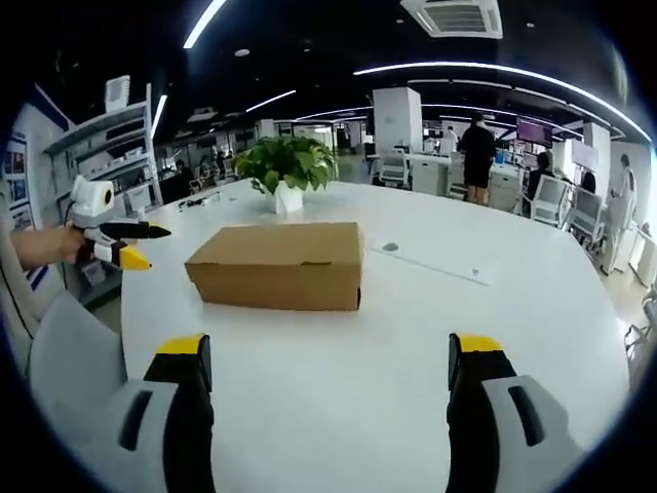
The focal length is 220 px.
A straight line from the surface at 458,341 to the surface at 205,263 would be 347 millimetres long.
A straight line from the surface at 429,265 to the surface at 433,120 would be 6603 millimetres long.
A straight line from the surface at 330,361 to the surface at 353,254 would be 151 millimetres long.
